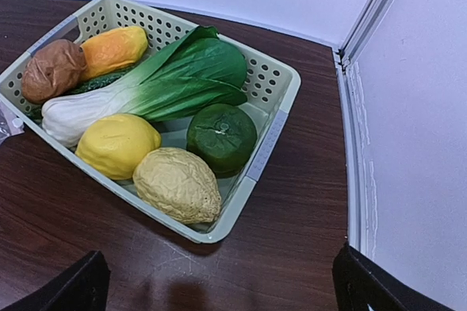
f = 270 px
Horizontally, the brown round food seen at (53, 71) is offset from the gripper to the left.
The remaining forward travel before the fingers are even with the brown round food seen at (53, 71) is 19.0 centimeters.
For the jaws to point directly at the brown round food seen at (53, 71), the camera frame direction is up.
